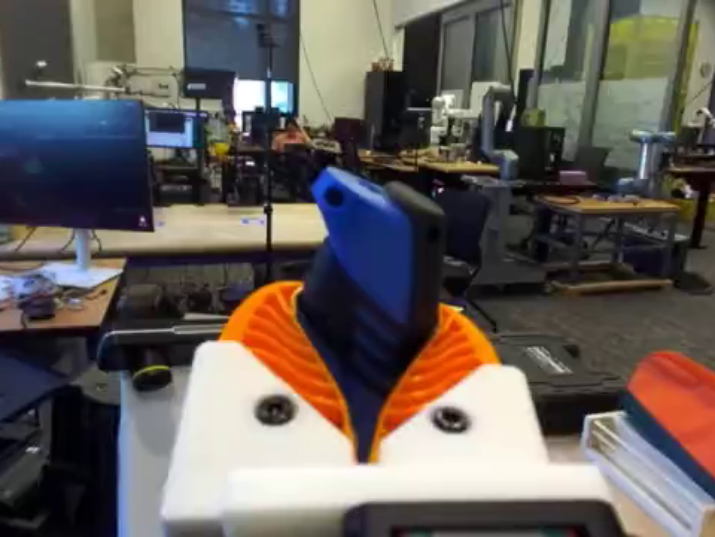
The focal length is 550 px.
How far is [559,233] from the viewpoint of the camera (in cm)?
495.3

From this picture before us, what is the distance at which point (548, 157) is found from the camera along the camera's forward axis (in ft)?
16.23

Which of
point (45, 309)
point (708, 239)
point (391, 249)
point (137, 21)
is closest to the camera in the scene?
point (391, 249)

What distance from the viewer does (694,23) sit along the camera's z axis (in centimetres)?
564.9

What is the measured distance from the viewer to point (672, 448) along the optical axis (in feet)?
2.06

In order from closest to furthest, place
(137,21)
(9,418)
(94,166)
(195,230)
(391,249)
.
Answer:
(391,249), (9,418), (94,166), (195,230), (137,21)

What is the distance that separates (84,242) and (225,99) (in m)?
2.90

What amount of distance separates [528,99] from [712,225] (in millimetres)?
2685

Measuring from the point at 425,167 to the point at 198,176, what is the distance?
221.3 cm

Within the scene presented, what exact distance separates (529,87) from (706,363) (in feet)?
13.55

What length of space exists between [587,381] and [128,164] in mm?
1472

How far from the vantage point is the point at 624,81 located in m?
5.94

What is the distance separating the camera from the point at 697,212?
18.235 feet

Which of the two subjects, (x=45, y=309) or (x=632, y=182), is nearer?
(x=45, y=309)

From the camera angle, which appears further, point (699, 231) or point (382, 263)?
point (699, 231)

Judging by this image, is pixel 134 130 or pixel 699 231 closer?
pixel 134 130

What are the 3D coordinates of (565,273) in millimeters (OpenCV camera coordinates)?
(1795, 44, 4721)

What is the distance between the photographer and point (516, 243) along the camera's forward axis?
519.9cm

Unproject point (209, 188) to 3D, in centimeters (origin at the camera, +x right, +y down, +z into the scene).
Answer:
(-95.0, -51.2, 347.7)

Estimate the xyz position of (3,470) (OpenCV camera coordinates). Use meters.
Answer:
(-0.226, 0.129, 0.347)

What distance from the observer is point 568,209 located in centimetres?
429.5

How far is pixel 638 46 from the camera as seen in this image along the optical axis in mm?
5810

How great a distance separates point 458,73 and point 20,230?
5.61 meters
